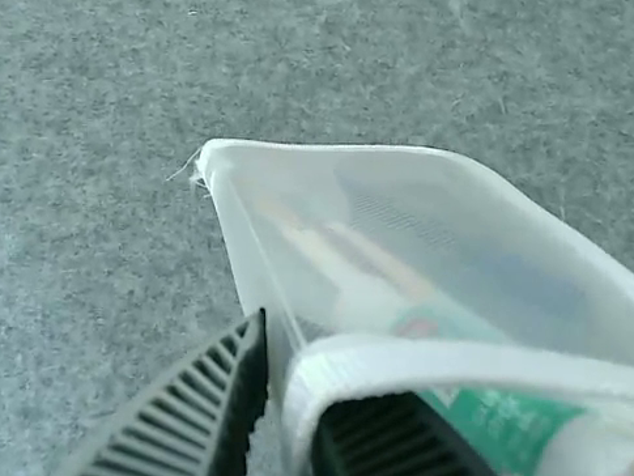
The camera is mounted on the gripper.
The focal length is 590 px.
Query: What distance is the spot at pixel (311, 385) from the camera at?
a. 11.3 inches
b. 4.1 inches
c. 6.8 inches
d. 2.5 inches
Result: b
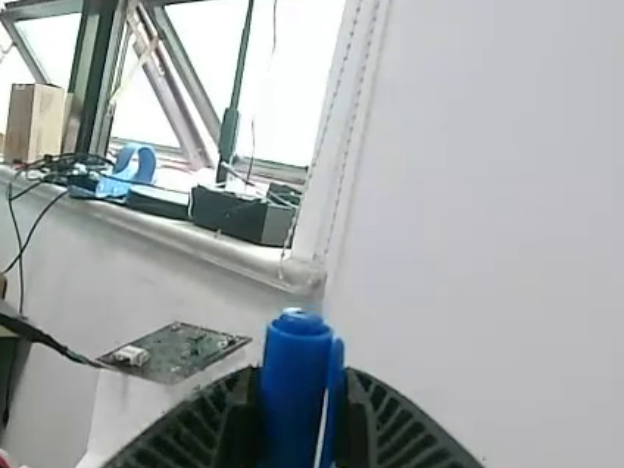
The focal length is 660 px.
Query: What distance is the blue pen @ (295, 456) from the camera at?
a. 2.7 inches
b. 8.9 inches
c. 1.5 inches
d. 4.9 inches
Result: d
